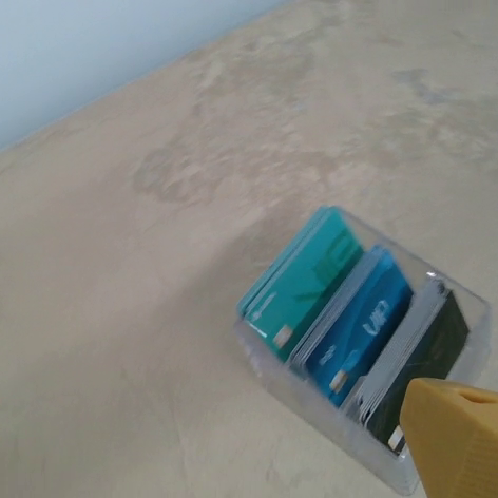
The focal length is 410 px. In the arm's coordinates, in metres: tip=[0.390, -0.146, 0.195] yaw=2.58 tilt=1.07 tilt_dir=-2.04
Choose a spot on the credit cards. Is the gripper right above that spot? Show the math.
Credit cards: pixel (352, 317)
Going straight down, the gripper lands at: (242, 480)
Error right in the image ≈ 0.068 m
Error up in the image ≈ 0.072 m
Image right, in the arm's axes = (cos(yaw), sin(yaw)) = (cos(2.58), sin(2.58)) = (-0.846, 0.533)
Image up, in the arm's axes = (-sin(yaw), cos(yaw)) = (-0.533, -0.846)
Move = error right · image right + error up · image up = 0.068 · (-0.846, 0.533) + 0.072 · (-0.533, -0.846) = (-0.096, -0.025) m
New position = tip + move = (0.390, -0.146) + (-0.096, -0.025) = (0.294, -0.171) m
Distance to move = √((-0.096)² + (-0.025)²) = 0.099 m
Lined up (within 0.02 m)? 0.099 ≥ 0.02, so no
